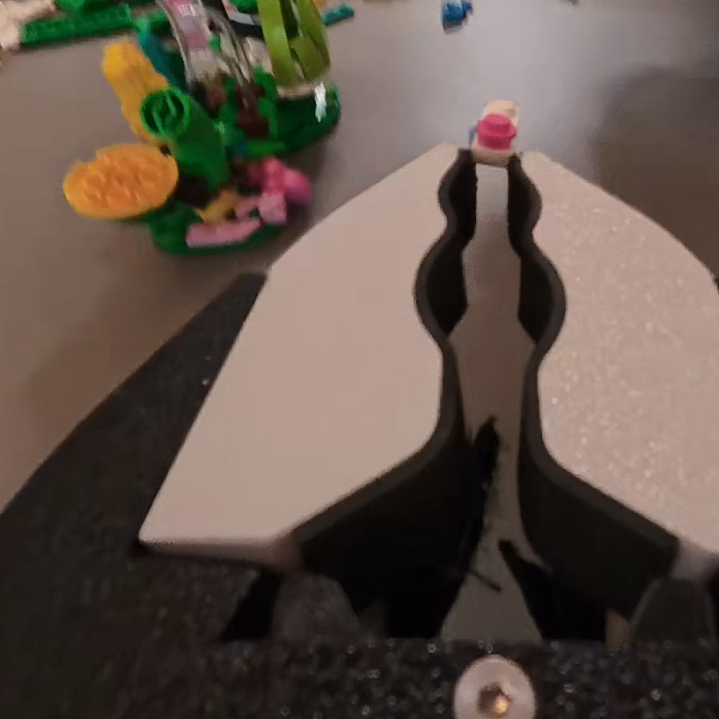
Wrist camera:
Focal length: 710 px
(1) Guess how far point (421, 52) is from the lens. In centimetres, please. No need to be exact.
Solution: Approx. 31 cm.
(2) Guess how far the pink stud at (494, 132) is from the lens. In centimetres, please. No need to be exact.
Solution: Approx. 12 cm.
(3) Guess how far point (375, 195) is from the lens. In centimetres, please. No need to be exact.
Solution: Approx. 11 cm.
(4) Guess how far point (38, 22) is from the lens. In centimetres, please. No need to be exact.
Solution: Approx. 34 cm.
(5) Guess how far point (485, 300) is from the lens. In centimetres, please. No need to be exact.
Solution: Approx. 22 cm.
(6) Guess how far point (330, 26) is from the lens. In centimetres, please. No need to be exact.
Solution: Approx. 33 cm.
